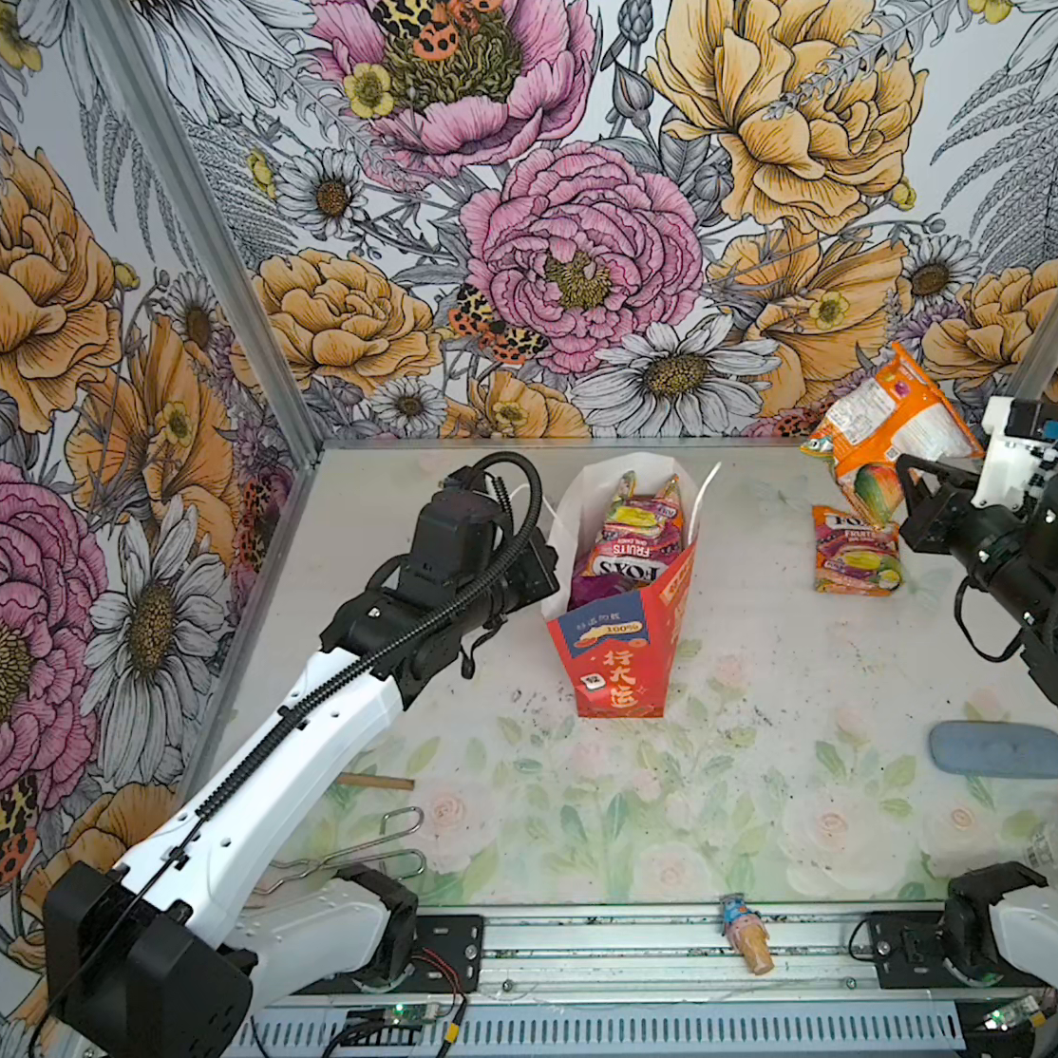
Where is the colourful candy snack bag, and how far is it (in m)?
(640, 535), 0.857 m
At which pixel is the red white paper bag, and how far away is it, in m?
(618, 654), 0.815 m
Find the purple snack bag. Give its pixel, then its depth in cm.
(583, 587), 89.6 cm
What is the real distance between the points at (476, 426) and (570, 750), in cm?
60.3
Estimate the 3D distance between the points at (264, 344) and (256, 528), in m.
0.281
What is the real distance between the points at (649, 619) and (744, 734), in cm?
26.2
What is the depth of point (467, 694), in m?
0.952
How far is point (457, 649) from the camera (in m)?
0.577
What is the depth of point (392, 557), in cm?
58.4
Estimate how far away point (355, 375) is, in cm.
117.2
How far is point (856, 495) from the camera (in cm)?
71.3
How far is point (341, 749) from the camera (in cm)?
48.7
